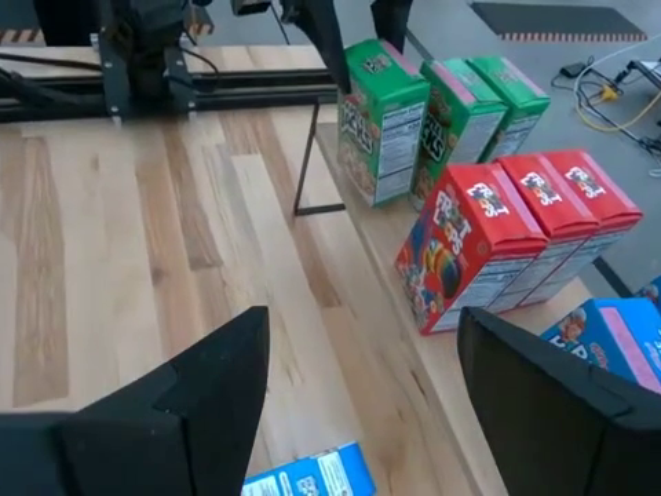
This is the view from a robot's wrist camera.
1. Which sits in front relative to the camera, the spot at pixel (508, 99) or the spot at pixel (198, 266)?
spot at pixel (508, 99)
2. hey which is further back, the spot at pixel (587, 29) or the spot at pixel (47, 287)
spot at pixel (587, 29)
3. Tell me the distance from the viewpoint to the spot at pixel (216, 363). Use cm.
7.3
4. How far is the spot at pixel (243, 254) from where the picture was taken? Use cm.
55.3
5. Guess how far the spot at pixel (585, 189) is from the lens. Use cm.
31.5
